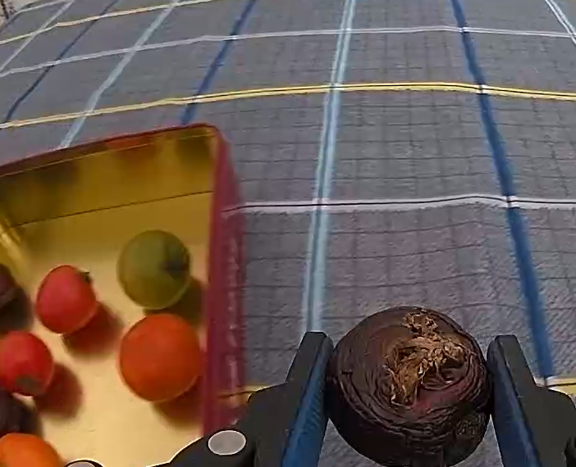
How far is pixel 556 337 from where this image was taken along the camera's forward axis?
191 mm

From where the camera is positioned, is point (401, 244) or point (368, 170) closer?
point (401, 244)

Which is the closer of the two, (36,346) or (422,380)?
(422,380)

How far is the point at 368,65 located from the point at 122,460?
30.7 centimetres

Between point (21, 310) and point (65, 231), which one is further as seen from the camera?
point (65, 231)

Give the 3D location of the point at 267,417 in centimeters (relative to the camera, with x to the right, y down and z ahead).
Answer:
(-0.5, 3.3, 8.6)

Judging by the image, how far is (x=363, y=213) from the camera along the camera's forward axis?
10.22 inches

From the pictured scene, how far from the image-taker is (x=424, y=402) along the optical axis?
0.096 meters

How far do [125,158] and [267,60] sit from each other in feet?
0.567

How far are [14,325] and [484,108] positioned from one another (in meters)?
0.317

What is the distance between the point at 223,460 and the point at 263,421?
0.043 ft

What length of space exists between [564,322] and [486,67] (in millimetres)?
223

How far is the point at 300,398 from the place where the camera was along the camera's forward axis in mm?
91

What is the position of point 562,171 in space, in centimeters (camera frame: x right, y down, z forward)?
(15.7, -3.6, 25.8)

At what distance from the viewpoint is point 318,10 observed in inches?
17.62

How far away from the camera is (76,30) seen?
52.9cm

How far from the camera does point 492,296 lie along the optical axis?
8.30 inches

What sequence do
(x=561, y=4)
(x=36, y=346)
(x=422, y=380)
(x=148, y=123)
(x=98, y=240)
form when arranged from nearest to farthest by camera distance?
(x=422, y=380), (x=36, y=346), (x=98, y=240), (x=148, y=123), (x=561, y=4)

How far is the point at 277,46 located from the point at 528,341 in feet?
1.037

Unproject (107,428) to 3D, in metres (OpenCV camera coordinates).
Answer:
(-0.083, 0.084, 0.201)

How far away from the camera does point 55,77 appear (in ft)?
1.464

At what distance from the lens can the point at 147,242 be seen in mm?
225

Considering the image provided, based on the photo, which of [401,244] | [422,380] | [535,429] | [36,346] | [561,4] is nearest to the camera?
[535,429]
